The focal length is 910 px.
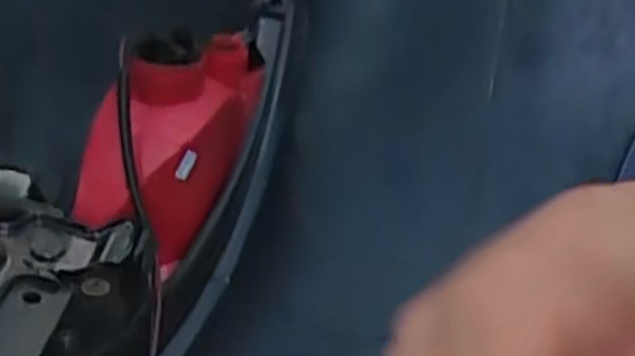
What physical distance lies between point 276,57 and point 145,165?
0.098m

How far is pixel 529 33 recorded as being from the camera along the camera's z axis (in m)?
0.489

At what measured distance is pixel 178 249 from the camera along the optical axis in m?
0.475

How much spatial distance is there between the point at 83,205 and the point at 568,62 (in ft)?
0.877

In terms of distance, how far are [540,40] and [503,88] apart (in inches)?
1.25

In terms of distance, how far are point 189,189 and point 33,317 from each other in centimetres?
11.1

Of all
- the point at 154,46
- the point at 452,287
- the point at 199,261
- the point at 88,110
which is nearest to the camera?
the point at 452,287

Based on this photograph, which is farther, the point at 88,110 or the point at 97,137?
the point at 88,110

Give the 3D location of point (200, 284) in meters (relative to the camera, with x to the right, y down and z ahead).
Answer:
(-0.060, 0.055, 0.472)

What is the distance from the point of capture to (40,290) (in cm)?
38.7

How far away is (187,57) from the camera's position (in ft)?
1.410

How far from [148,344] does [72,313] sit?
0.156 ft

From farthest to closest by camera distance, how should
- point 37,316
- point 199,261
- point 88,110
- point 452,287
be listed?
point 88,110, point 199,261, point 37,316, point 452,287

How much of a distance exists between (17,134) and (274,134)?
0.202 metres

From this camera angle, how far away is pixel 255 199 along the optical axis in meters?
0.496

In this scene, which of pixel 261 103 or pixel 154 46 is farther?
pixel 261 103

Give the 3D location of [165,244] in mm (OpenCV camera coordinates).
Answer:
(-78, 34, 467)

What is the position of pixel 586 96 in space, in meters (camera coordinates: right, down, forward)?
(0.147, -0.044, 0.499)

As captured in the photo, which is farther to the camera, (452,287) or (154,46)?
(154,46)

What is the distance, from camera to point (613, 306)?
208 mm

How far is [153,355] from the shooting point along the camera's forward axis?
44.7 centimetres

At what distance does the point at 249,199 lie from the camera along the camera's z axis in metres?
0.493

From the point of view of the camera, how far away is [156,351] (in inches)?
17.76
